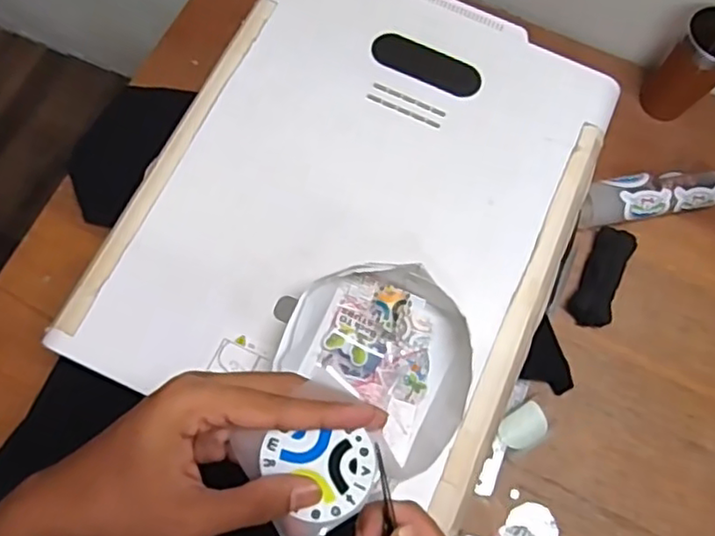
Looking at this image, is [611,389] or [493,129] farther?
[611,389]

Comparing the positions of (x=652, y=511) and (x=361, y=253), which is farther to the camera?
(x=652, y=511)

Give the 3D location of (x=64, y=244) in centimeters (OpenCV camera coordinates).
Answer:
(-35.4, -2.9, 76.8)

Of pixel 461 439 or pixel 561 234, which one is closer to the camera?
pixel 461 439

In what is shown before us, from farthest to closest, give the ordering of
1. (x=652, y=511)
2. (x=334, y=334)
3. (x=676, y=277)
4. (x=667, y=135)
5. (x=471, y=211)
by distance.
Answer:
(x=667, y=135) → (x=676, y=277) → (x=652, y=511) → (x=471, y=211) → (x=334, y=334)

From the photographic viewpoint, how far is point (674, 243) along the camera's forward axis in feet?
2.686

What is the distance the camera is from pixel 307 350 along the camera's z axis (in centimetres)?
55.1

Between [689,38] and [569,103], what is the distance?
0.221 meters

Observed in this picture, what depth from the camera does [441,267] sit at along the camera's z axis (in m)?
0.606

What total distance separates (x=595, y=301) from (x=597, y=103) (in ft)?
0.770

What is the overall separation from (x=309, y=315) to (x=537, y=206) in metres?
0.255

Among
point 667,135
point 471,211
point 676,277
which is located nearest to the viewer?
point 471,211

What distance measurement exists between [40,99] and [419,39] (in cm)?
140.9

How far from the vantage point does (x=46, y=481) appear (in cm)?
30.7

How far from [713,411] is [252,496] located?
0.642 metres

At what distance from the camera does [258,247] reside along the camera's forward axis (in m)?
0.601

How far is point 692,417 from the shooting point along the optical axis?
2.441 feet

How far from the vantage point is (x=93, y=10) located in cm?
174.7

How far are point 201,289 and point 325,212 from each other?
138 millimetres

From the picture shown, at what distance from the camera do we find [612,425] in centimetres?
74.3

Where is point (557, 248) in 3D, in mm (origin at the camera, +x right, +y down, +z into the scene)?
(198, -19, 624)

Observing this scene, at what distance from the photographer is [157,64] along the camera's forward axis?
84.9 centimetres

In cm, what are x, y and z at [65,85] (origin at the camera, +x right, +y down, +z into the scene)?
(-80.6, -50.4, 173.9)
